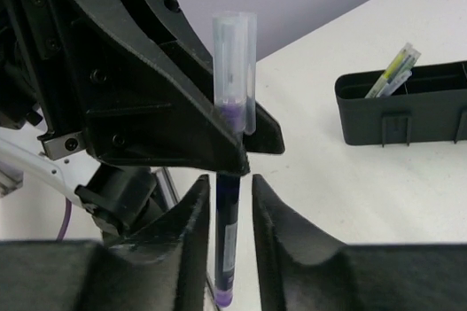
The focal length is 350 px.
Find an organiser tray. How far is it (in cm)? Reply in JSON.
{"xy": [440, 117], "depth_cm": 44.1}
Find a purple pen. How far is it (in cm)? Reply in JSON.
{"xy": [228, 247], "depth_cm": 14.7}
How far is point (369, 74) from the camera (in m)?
0.471
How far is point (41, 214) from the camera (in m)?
0.616
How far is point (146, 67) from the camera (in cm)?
12.8
